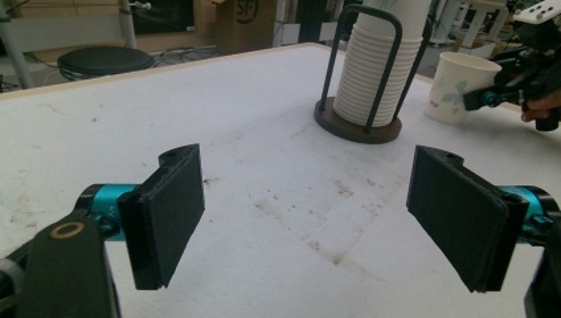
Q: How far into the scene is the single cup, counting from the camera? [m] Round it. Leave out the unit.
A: 0.4
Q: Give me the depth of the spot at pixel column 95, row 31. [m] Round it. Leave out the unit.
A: 1.8
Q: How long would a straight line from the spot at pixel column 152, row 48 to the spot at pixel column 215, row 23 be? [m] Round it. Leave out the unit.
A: 0.6
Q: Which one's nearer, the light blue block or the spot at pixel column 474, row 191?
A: Light blue block not visible
